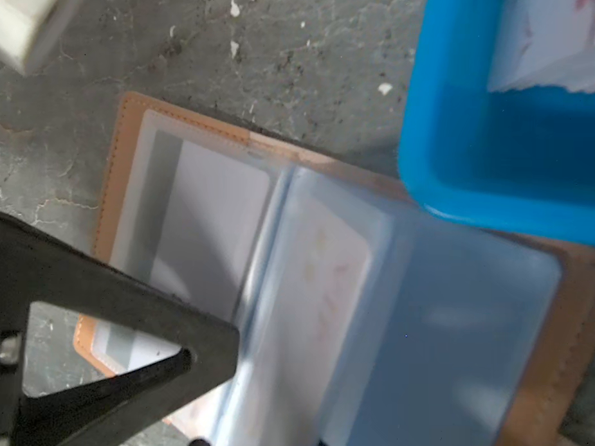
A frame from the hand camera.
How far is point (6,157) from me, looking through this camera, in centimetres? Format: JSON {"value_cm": 20.8}
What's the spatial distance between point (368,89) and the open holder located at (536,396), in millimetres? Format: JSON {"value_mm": 85}
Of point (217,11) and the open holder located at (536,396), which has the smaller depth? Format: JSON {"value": "open holder located at (536,396)"}
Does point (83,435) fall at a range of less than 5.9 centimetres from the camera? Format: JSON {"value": false}
